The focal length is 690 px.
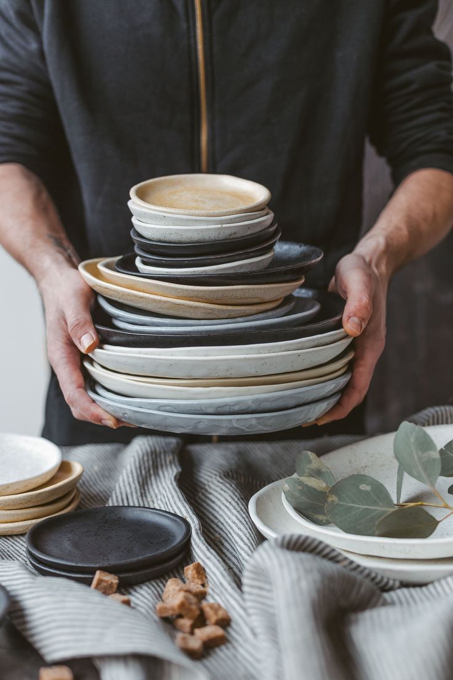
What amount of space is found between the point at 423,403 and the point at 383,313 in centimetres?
139

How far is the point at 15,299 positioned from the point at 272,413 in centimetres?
193

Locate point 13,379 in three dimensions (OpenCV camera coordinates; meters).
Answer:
(-0.79, 0.14, 2.57)

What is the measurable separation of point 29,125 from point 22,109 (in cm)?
3

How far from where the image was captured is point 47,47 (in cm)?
118

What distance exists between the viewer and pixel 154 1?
1.17m

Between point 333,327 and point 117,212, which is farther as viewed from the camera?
point 117,212

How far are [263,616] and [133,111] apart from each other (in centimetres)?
92

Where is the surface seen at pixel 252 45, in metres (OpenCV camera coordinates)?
(0.04, -0.50, 1.19)

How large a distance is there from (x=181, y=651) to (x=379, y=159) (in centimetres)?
184

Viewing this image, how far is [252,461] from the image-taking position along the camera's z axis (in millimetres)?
1002

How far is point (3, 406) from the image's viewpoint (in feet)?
8.52

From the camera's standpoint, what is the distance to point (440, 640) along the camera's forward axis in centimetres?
50

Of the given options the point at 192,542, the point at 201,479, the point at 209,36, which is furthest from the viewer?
the point at 209,36

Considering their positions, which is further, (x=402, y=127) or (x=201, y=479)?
(x=402, y=127)

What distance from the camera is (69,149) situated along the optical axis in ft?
4.37

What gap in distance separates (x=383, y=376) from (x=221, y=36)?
1.34 meters

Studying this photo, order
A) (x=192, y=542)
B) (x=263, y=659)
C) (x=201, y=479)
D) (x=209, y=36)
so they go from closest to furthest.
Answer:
1. (x=263, y=659)
2. (x=192, y=542)
3. (x=201, y=479)
4. (x=209, y=36)

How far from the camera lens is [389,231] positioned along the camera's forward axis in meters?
1.14

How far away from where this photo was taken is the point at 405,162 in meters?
1.31

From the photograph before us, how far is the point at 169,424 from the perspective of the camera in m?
0.75

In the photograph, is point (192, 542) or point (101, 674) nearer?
point (101, 674)

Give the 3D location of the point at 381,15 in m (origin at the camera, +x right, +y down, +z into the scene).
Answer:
(0.27, -0.56, 1.20)
